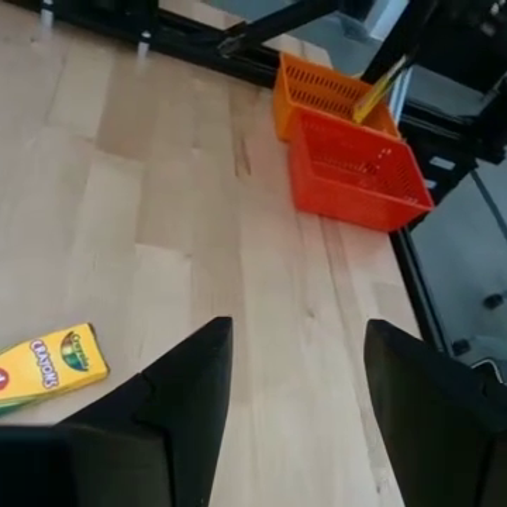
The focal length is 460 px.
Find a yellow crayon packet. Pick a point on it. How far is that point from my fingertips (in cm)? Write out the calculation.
Where the fingertips would meet: pixel (297, 338), depth: about 11.0 cm
Yellow crayon packet: pixel (11, 373), depth: about 27.6 cm
Forward = object depth - fingertip depth = 27.6 - 11.0 = 16.6 cm
Right of the fingertips: about -15.8 cm
Down from the fingertips: about 5.1 cm
Total distance = sqrt(forward^2 + right^2 + down^2) = sqrt(16.6^2 + (-15.8)^2 + 5.1^2) = 23.5 cm
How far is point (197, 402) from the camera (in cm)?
7.1
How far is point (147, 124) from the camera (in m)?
0.477
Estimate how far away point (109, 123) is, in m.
0.455
